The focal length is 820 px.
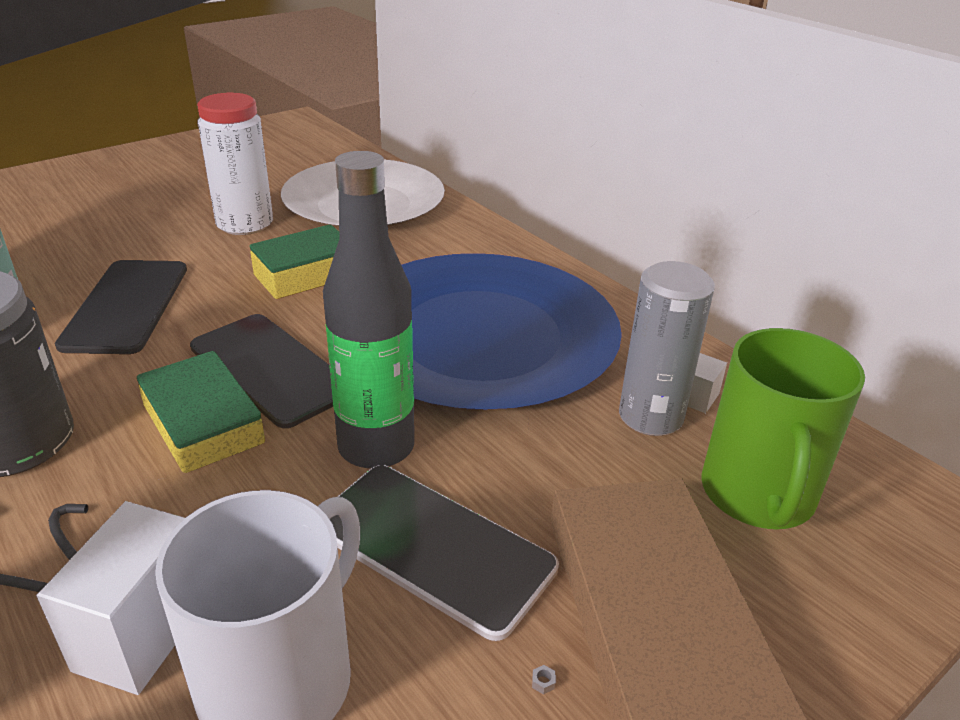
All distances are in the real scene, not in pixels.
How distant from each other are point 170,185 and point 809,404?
81.2 centimetres

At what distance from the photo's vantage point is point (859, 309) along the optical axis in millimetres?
797

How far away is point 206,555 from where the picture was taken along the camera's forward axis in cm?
44.4

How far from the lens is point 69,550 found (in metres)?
0.53

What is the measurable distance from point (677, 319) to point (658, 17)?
0.44m

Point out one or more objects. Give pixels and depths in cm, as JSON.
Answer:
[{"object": "phone", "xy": [446, 552], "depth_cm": 54.0}, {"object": "bottle", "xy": [368, 323], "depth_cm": 53.9}]

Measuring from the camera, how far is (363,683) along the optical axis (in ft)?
1.54

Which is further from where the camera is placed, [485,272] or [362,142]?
[362,142]

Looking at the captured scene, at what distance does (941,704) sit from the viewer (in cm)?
88.2

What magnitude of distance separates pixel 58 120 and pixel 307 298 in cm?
292.3

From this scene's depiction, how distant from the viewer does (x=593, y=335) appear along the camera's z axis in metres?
0.75

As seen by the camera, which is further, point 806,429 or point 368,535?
point 368,535

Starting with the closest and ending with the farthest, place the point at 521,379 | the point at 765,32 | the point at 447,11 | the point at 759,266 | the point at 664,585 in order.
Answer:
the point at 664,585 < the point at 521,379 < the point at 765,32 < the point at 759,266 < the point at 447,11

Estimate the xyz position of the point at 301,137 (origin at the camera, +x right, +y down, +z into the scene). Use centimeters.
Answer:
(-25.3, -31.5, 115.8)

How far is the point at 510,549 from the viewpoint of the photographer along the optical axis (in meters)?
0.54

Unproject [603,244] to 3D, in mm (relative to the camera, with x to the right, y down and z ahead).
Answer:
(159, -148, 1050)

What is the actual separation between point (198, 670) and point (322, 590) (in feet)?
0.24

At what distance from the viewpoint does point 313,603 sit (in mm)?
391
